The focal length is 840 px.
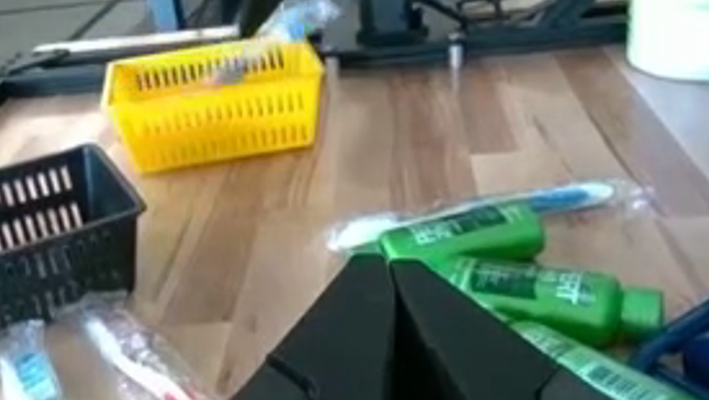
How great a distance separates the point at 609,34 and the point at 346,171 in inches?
12.26

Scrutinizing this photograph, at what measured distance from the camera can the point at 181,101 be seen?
1.827 feet

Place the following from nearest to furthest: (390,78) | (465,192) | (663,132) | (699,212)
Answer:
(699,212), (465,192), (663,132), (390,78)

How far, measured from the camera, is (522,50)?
29.24 inches

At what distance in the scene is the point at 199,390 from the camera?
36.1cm

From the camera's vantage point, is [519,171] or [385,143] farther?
[385,143]

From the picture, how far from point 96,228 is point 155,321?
5.6 cm

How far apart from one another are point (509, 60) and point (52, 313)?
0.458 m

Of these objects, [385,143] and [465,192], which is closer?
[465,192]

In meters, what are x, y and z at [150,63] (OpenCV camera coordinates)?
(-0.161, -0.108, 0.646)

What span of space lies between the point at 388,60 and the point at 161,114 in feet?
0.838

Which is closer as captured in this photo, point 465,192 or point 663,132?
point 465,192

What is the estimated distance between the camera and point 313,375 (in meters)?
0.073

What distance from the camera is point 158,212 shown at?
1.746 feet

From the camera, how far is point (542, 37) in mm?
738

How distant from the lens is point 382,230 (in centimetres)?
47.4

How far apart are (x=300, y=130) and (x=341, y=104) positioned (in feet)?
0.314

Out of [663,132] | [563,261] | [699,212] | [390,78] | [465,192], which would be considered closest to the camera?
[563,261]

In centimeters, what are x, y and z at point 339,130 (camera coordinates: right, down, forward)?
(-1.3, -5.2, 62.3)

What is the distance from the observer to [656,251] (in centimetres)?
43.6

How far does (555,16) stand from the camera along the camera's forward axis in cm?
73.2

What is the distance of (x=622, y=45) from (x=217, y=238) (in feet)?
1.393

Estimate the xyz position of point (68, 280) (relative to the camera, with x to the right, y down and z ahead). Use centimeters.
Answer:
(-14.5, 4.0, 41.8)
